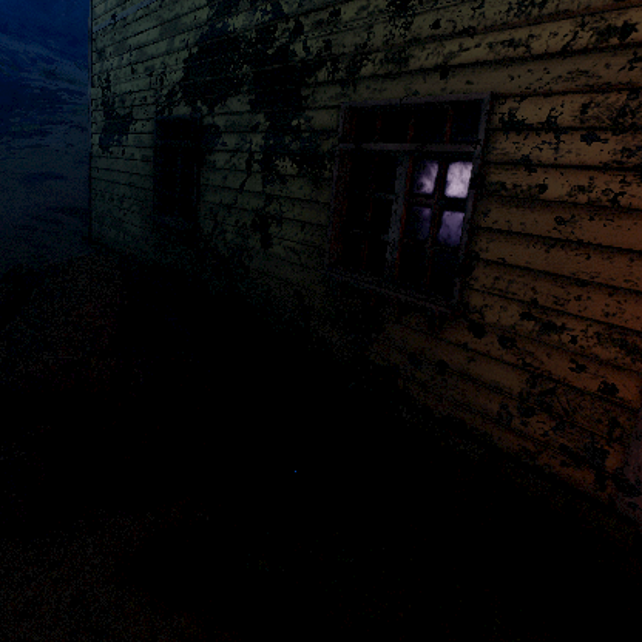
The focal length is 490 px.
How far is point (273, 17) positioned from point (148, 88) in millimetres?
3206

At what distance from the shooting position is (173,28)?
628cm

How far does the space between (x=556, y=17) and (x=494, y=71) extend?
0.44 meters

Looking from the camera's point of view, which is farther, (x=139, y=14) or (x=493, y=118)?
(x=139, y=14)

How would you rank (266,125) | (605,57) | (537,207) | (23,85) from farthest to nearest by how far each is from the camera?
(23,85)
(266,125)
(537,207)
(605,57)

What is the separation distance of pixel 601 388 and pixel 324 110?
3101 mm

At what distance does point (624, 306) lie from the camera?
111 inches

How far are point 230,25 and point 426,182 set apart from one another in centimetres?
900

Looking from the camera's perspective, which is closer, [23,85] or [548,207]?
[548,207]

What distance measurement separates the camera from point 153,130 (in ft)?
23.2

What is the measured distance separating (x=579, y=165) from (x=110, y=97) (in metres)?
8.20

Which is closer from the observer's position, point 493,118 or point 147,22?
point 493,118

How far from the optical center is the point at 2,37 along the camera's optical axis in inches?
1170

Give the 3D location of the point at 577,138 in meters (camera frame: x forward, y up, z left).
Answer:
(2.85, 1.07, -1.48)

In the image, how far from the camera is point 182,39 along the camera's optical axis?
20.1 feet

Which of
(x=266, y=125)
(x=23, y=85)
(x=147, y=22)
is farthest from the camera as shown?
(x=23, y=85)

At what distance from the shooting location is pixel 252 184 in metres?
5.31

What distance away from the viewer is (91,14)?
856cm

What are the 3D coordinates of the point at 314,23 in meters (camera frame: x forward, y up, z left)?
(4.31, 2.76, 0.06)

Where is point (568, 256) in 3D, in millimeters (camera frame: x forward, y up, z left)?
(2992, 400, -1462)

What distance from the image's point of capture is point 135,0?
7115 millimetres

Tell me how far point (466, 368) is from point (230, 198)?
3442 mm

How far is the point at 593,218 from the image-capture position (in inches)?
113
